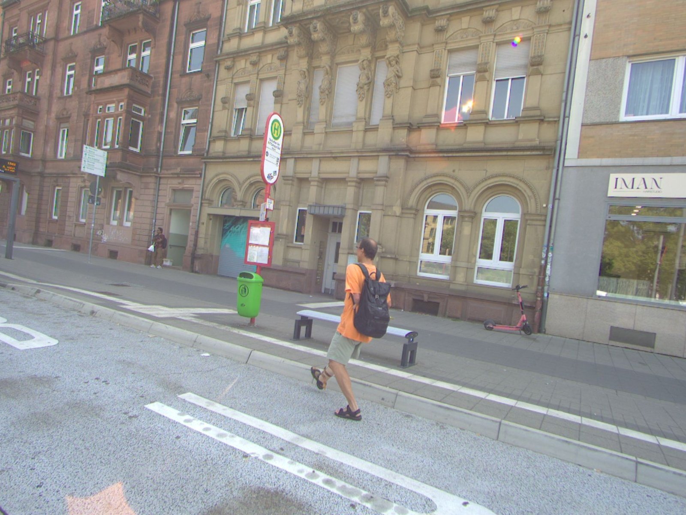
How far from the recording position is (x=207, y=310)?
28.0ft

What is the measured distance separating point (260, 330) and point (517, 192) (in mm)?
8821

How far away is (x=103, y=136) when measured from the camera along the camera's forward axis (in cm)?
2016

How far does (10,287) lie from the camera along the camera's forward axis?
8.50m

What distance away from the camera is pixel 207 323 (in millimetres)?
6865

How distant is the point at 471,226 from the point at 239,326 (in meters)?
8.24

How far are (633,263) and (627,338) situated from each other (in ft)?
20.1

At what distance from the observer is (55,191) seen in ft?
81.3

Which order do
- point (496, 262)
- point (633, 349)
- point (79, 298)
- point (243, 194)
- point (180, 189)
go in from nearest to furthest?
point (79, 298) → point (633, 349) → point (496, 262) → point (243, 194) → point (180, 189)

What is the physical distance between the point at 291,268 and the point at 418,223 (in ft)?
15.4

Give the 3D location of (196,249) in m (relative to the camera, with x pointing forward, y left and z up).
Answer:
(18.14, 6.39, 0.33)

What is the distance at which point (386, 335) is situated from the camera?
3.74m

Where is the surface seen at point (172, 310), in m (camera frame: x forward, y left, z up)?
(7.82, 3.22, -0.96)

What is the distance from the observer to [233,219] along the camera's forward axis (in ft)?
60.4

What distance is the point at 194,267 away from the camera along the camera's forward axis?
17.9m

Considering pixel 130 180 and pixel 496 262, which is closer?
pixel 496 262

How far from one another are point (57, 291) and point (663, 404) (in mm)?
10368

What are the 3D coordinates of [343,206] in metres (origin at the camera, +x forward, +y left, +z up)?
(14.43, 0.00, 1.65)

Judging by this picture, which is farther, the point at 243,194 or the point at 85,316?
the point at 243,194

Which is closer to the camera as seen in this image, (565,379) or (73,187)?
(565,379)

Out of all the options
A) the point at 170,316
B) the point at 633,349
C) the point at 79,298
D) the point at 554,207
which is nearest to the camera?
the point at 170,316

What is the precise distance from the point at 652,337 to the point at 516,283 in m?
3.26

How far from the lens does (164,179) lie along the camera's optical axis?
1955 centimetres
